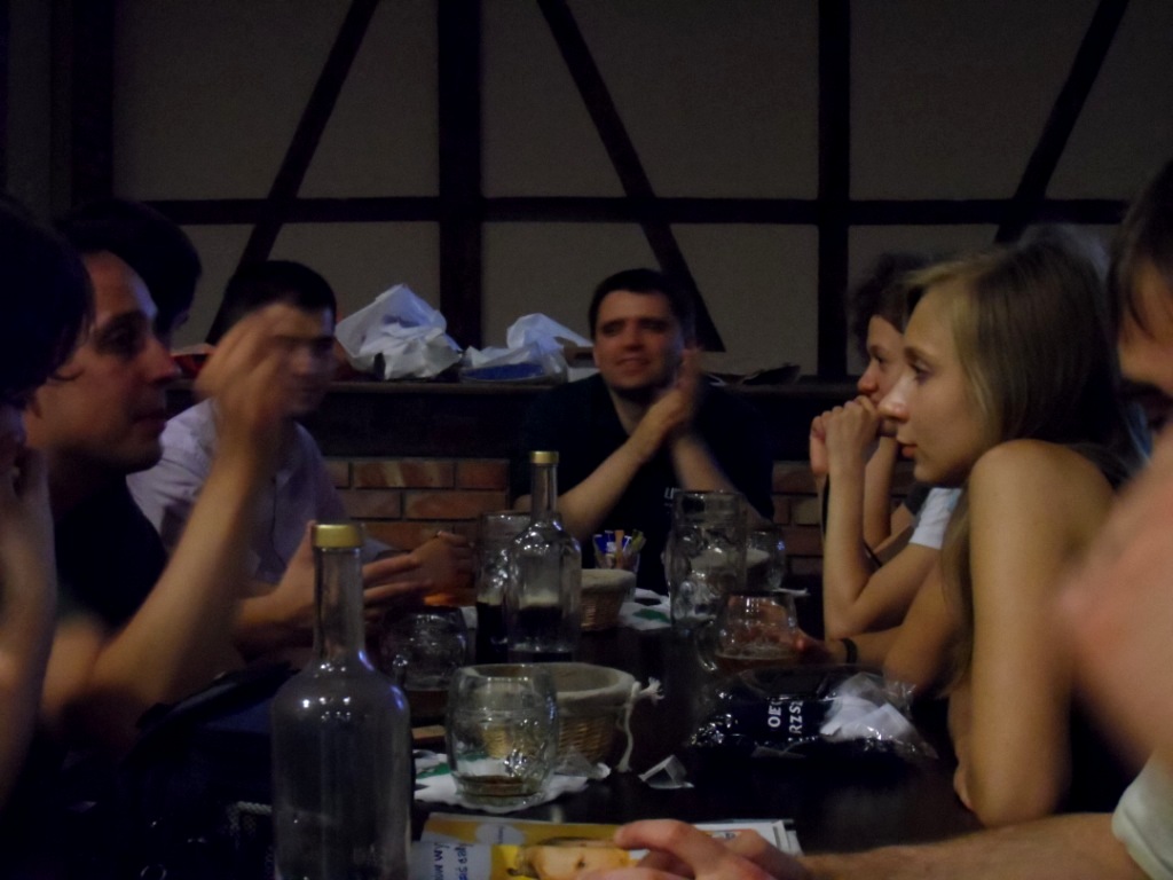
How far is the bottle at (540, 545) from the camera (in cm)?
258.2
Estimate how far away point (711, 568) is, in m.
2.89
